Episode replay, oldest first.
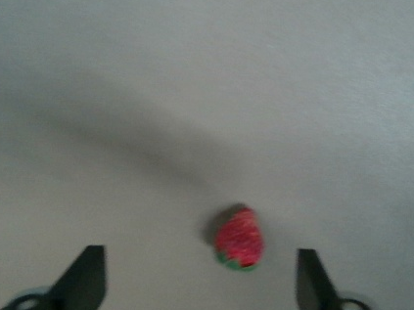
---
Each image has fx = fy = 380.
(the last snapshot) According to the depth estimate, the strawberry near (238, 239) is 23.0 centimetres from the camera.
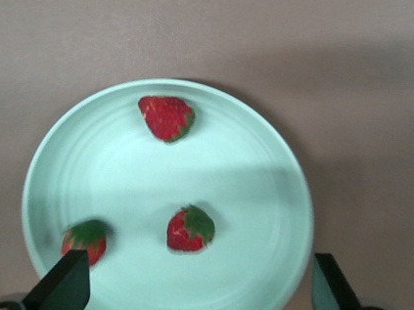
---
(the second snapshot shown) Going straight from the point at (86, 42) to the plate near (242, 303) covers 22.1 centimetres.
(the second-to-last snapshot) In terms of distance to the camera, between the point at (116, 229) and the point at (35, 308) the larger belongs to the point at (116, 229).
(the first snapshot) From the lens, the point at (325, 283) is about 12.6 centimetres away.
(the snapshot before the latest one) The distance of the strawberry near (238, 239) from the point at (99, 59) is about 13.4 centimetres.
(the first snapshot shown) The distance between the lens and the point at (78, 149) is 23.7 centimetres.
